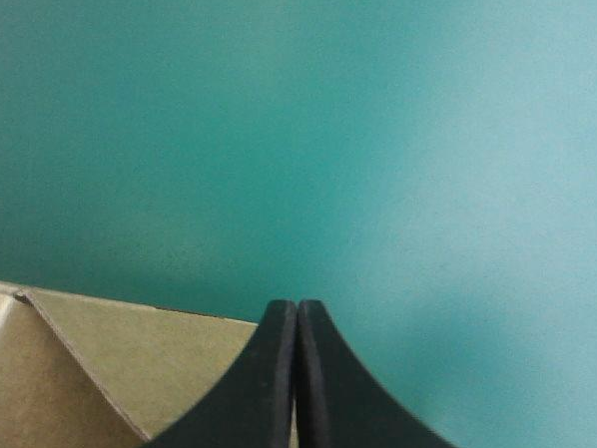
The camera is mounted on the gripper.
Which is closer to the camera if you compare the spot at (137, 67) and the spot at (499, 185)? Tell me briefly. -> The spot at (499, 185), I think.
Which is closer to the camera if you compare the spot at (497, 79) and the spot at (151, 227)? Tell me briefly. -> The spot at (497, 79), I think.
Range to the spot at (204, 65)? Tell me briefly. -> Maybe 332 mm.
Can you measure the spot at (204, 65) to the spot at (497, 79)? Tell me briefly. -> Somewhere around 186 mm.
Q: distance between the spot at (499, 185) and the spot at (151, 227)? Tell me briefly. -> ~212 mm
Measure the spot at (110, 241) to the spot at (147, 164), straight line. Tell me briefly. -> About 57 mm.
Please report the distance between the lens and the spot at (110, 241). Answer in a sentence. -> It's about 329 mm away.
